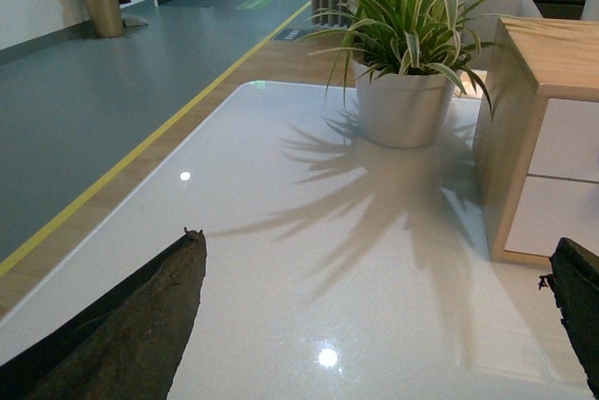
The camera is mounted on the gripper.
Distance from the jaw tips to the drawer at x=591, y=138 along the approach axis? [inches] Roughly is fine.

10

Camera view: the drawer at x=591, y=138 left or right of the gripper?

right

